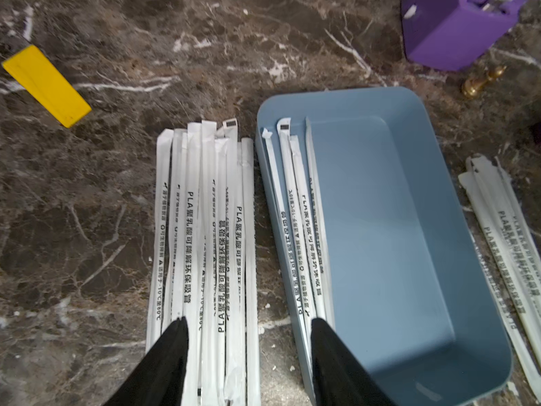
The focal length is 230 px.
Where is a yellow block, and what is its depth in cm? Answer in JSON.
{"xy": [46, 85], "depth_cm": 20.0}
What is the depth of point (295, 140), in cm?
24.9
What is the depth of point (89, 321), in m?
0.188
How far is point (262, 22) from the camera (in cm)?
28.3
